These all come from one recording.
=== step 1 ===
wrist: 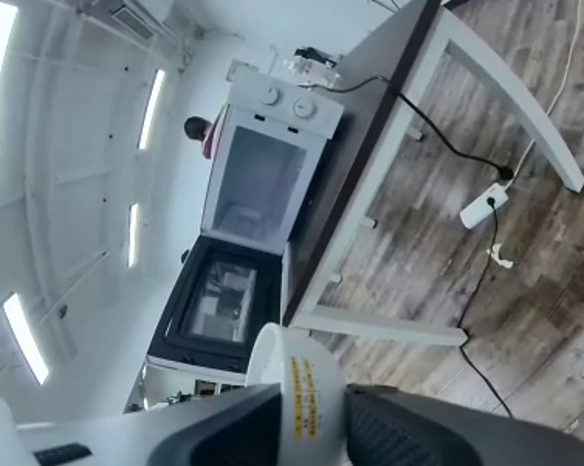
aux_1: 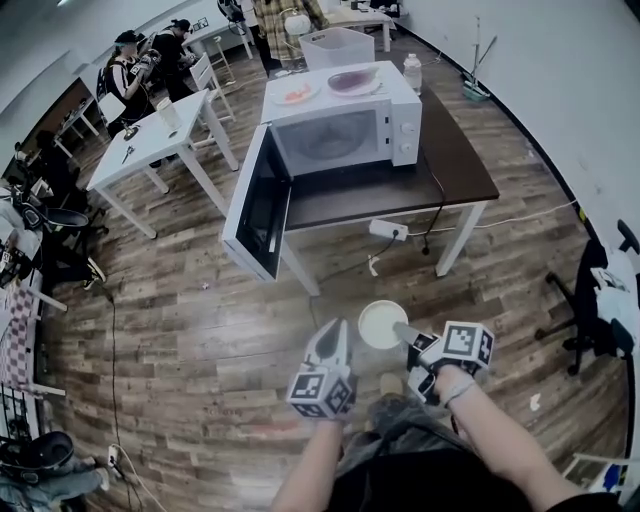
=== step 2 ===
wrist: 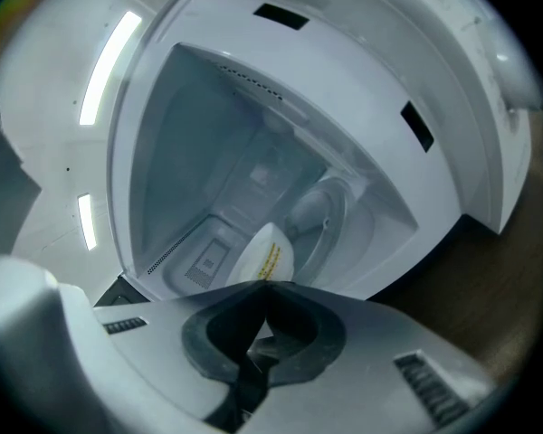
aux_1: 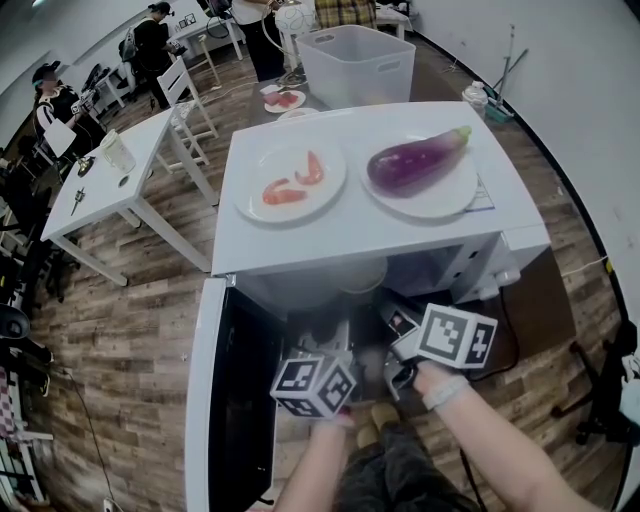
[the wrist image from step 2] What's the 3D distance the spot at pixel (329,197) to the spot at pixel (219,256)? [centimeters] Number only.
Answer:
28.2
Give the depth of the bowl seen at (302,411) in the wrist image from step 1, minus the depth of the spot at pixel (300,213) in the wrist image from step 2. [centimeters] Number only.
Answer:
-16.0
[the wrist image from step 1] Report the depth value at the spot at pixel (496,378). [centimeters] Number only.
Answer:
52.9
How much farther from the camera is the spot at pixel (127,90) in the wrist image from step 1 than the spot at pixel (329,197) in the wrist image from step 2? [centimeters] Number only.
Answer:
291.7
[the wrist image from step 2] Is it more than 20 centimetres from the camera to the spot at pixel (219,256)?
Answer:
Yes
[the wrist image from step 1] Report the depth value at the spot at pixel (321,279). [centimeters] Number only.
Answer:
51.3
